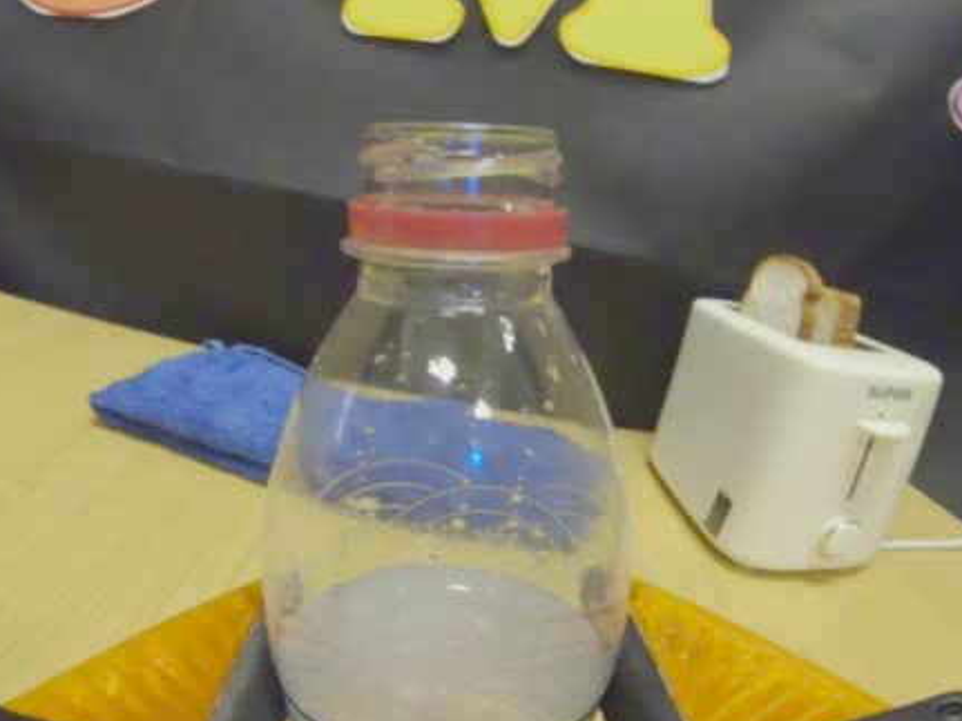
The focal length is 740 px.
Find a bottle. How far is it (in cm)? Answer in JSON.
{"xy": [440, 478], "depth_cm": 9.9}
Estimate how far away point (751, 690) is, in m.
0.093
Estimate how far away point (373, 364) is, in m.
0.104
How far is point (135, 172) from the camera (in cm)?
69.4
